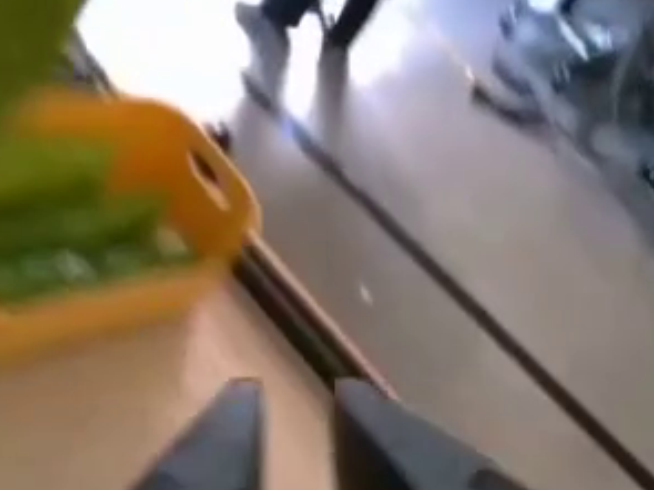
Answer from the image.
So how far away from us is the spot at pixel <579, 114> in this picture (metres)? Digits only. 3.40
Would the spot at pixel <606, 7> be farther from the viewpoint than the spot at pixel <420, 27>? Yes.
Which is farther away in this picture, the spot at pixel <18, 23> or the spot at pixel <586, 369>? spot at pixel <586, 369>
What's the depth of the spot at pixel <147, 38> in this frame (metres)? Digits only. 2.57
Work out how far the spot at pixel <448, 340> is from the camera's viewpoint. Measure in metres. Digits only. 1.93
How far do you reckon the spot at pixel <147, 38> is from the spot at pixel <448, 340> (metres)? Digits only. 1.52
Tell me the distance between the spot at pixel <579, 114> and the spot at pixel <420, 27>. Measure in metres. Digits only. 0.83
